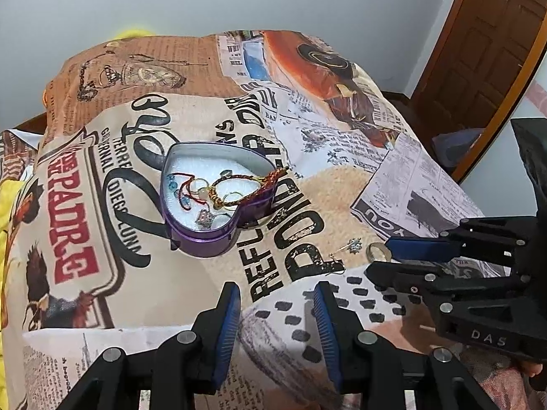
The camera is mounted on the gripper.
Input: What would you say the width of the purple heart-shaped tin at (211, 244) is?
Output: ~92 mm.
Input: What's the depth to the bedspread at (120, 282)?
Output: ~154 mm.
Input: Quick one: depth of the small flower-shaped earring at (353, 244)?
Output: ~183 mm.
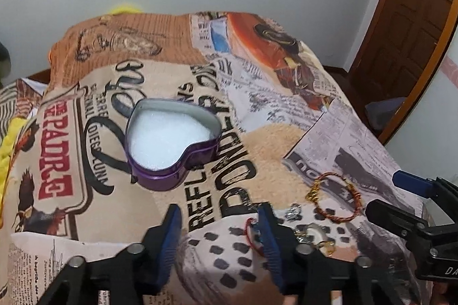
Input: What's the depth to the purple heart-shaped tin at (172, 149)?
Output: ~194 mm.
